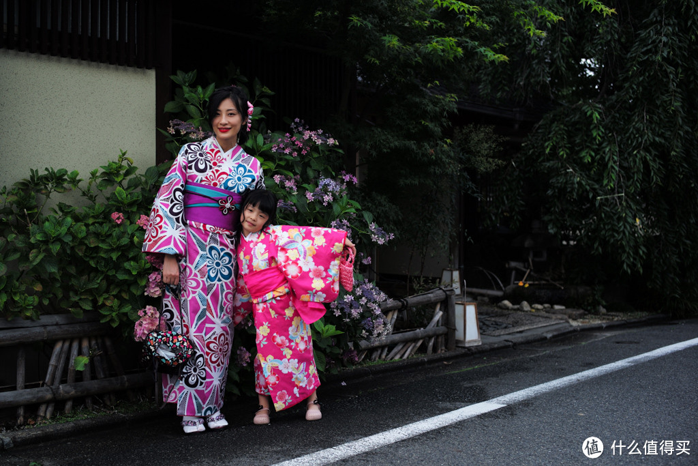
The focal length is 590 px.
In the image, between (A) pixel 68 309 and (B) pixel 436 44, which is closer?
(A) pixel 68 309

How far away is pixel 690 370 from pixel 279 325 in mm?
4187

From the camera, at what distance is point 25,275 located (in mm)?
4141

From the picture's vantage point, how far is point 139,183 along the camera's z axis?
15.2ft

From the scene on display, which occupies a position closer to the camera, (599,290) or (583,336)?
(583,336)

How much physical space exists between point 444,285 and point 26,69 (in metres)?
4.89

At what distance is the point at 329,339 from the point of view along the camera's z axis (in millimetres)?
4961

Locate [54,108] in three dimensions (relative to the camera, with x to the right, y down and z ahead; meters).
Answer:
(-2.30, -0.98, 4.65)

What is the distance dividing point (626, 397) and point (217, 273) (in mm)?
3432

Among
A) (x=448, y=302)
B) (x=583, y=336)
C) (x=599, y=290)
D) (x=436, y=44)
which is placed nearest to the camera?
(x=436, y=44)

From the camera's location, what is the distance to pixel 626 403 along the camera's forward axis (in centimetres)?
467

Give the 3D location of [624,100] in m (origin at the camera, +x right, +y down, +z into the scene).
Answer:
(4.27, -2.05, 9.23)

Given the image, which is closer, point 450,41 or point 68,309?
point 68,309

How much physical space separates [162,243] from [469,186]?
18.7 ft

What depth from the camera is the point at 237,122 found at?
4.18 metres

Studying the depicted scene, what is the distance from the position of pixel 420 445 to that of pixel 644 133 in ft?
22.7

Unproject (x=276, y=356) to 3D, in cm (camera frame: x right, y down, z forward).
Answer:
(-51, 87, 418)

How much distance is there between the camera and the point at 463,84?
8148mm

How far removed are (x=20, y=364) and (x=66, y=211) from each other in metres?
1.09

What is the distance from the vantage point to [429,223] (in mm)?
7484

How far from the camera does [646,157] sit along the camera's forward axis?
8.72 meters

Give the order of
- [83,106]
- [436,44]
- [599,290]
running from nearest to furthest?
1. [83,106]
2. [436,44]
3. [599,290]

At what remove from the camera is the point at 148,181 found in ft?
15.3
